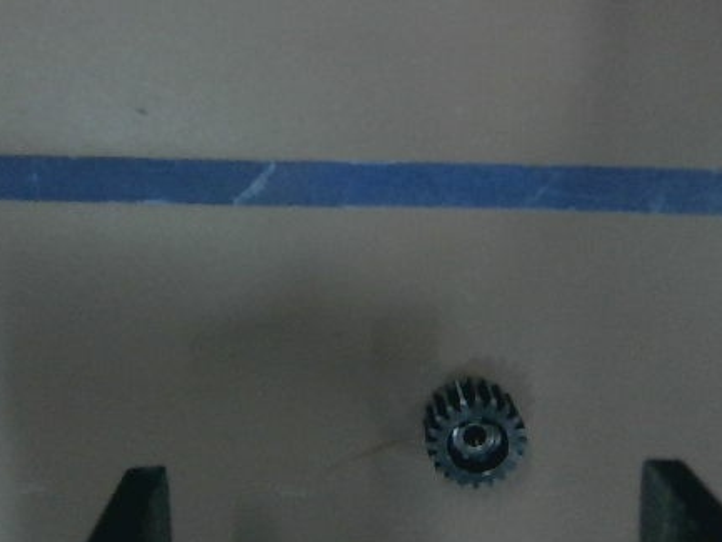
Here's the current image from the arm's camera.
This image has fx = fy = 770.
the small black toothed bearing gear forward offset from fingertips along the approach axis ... 1.2 cm.
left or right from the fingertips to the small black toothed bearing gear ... Right.
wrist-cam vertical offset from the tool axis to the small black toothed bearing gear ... Up 0.7 cm.
